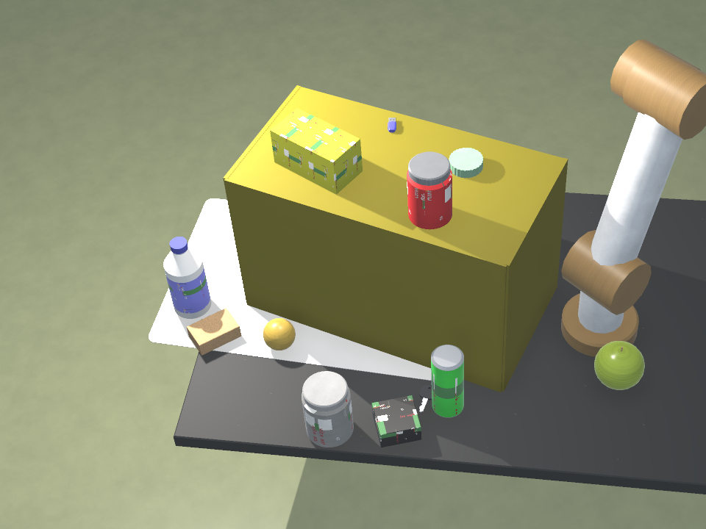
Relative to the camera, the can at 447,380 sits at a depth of 2.02 m.
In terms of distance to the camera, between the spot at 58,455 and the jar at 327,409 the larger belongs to the spot at 58,455.
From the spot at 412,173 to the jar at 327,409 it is 0.40 m.
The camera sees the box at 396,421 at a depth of 2.05 m.
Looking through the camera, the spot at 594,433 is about 2.05 m away.
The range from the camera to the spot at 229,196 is 2.09 m.
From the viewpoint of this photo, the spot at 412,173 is 1.89 m away.
